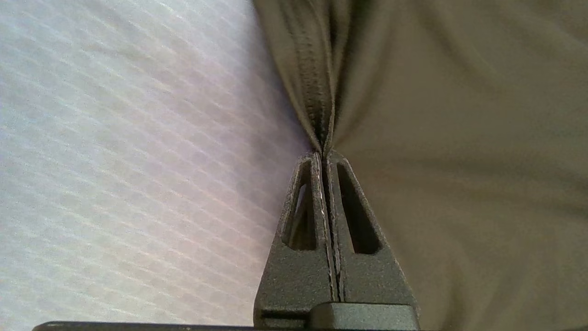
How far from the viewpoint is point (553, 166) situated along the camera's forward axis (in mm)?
172

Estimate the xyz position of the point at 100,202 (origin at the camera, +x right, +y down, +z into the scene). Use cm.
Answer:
(-8.3, 1.5, 12.8)

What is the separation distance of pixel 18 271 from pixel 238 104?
118 millimetres

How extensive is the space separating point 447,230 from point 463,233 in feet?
0.04

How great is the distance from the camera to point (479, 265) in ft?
0.56

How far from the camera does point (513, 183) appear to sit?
16.8 centimetres

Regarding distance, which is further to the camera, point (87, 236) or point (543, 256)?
point (543, 256)

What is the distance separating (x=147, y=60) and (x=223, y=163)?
54 millimetres

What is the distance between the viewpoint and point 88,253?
12.9cm

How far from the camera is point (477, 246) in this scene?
0.553 ft

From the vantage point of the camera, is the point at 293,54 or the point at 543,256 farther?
the point at 543,256

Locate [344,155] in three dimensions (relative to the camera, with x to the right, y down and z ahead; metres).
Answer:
(0.024, -0.007, 0.142)

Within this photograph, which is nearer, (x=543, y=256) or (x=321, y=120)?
(x=321, y=120)

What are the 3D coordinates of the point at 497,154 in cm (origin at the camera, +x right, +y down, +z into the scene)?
(11.1, -0.8, 16.2)

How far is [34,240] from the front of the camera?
0.12 m

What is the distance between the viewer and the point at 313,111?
0.430ft

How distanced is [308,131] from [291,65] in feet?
0.10

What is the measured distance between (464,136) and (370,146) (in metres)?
0.06

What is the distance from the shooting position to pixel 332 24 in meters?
0.14

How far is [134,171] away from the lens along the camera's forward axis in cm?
13.0

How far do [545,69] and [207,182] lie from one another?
0.643 feet
